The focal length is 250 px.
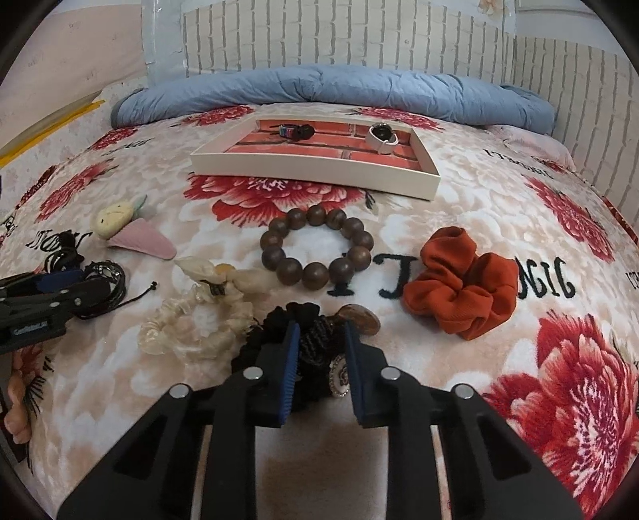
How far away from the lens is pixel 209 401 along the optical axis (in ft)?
0.200

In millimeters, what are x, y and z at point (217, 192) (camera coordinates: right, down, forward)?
(-126, -86, 276)

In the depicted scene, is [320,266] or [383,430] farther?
[320,266]

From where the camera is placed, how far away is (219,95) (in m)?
0.703

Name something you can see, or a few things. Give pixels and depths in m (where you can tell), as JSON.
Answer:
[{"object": "tray", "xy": [312, 176], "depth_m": 0.283}, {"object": "orange scrunchie", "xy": [463, 288]}, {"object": "black scrunchie", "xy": [316, 352], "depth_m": 0.107}, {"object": "wooden bead bracelet", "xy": [318, 250]}]

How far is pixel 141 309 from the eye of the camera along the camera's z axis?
0.493ft

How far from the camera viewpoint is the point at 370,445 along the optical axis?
0.303 feet

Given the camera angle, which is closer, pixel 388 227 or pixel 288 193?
pixel 388 227

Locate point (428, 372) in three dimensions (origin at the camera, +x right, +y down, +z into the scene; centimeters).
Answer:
(6.4, 6.4, 12.5)

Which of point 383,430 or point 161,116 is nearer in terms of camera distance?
point 383,430

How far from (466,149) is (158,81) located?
5.195 ft

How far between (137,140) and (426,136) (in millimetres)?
829

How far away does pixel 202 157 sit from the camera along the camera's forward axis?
0.927 feet

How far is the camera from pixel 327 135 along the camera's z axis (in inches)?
16.69

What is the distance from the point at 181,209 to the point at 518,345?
35.0cm

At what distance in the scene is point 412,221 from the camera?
0.797 feet

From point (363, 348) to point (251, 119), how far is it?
0.496 metres

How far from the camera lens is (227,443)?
4.4cm
